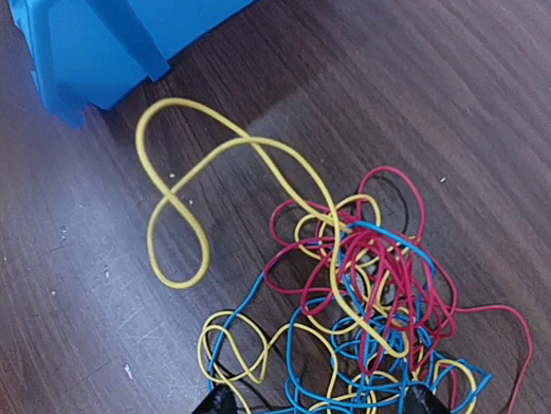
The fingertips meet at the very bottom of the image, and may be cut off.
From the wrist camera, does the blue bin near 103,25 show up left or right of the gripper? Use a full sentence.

In this image, the blue bin near 103,25 sits on the gripper's left.

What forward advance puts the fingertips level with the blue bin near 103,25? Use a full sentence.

The approach-axis offset between the TCP and the blue bin near 103,25 is 4.8 inches.

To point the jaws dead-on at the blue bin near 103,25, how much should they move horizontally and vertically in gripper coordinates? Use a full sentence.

The in-plane displacement from the gripper axis to the blue bin near 103,25 amounts to 4.7 inches left and 4.7 inches up.

